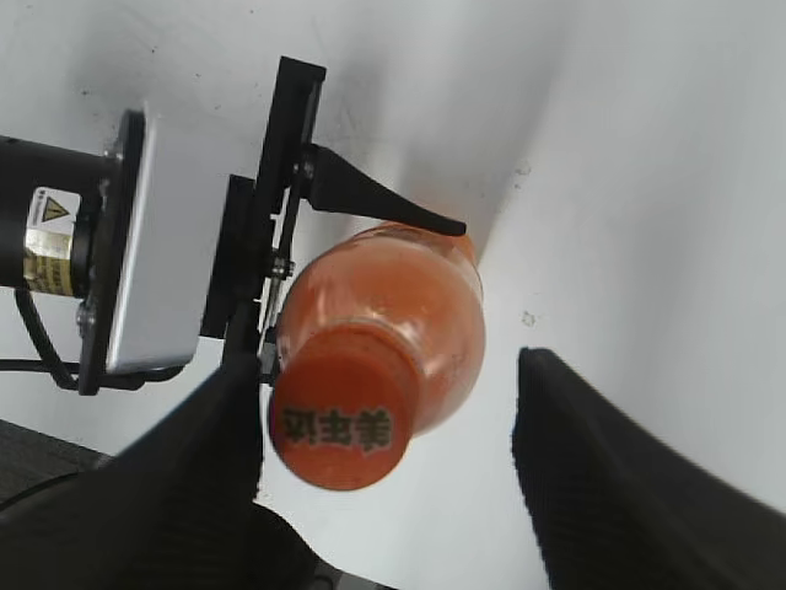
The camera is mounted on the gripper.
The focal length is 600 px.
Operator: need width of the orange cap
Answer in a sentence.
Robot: It measures about 0.028 m.
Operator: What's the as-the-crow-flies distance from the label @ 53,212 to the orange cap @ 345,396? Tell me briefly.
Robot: Around 0.153 m.
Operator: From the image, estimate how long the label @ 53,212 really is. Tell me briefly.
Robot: About 0.039 m, I think.
